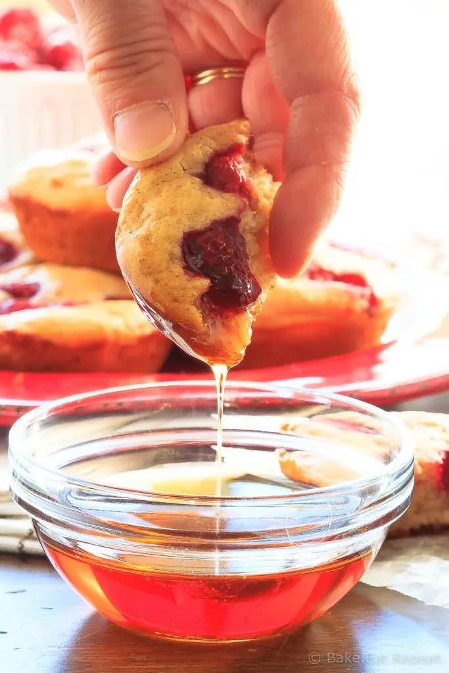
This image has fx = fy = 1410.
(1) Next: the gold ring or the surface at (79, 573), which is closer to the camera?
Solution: the surface at (79, 573)
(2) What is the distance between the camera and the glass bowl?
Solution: approx. 32.6 cm
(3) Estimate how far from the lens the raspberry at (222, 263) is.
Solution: approx. 36.3 cm
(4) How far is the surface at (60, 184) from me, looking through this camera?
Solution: approx. 59.9 cm
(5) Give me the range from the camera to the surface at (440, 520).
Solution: approx. 40.8 cm
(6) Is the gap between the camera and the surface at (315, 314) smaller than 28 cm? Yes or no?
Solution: no
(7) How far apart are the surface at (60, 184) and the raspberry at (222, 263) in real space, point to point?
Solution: approx. 24.9 cm
